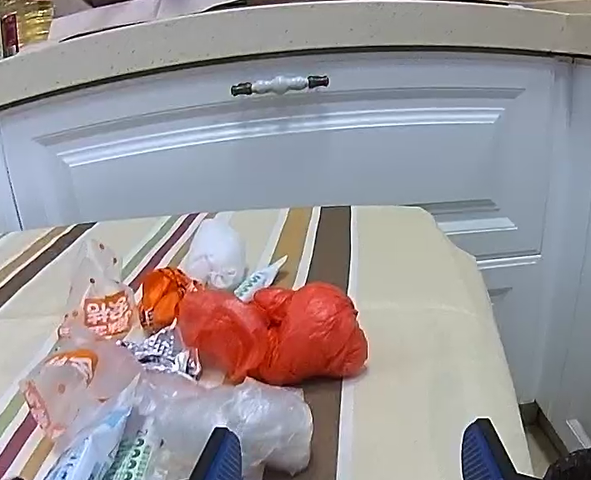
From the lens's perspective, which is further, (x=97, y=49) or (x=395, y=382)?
(x=97, y=49)

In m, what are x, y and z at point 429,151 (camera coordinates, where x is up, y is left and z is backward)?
(0.125, -0.182, -0.685)

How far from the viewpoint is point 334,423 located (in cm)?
21.9

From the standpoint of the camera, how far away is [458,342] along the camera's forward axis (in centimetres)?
27.1

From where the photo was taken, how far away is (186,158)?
660mm

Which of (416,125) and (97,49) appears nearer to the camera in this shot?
(97,49)

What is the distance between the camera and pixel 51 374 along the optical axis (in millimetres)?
203

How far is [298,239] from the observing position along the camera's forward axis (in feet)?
1.45

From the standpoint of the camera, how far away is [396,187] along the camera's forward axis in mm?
700

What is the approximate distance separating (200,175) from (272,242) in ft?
0.87

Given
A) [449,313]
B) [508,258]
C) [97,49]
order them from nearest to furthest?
[449,313], [97,49], [508,258]

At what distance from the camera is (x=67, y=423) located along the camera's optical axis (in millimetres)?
204

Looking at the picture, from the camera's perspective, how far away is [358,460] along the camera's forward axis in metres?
0.20

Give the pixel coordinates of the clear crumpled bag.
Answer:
(251,417)

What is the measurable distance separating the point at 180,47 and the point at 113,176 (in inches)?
7.57

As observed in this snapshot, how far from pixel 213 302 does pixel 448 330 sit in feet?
0.45

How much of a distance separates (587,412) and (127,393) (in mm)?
750

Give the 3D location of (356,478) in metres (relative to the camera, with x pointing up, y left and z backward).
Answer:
(-0.094, -0.023, -0.187)
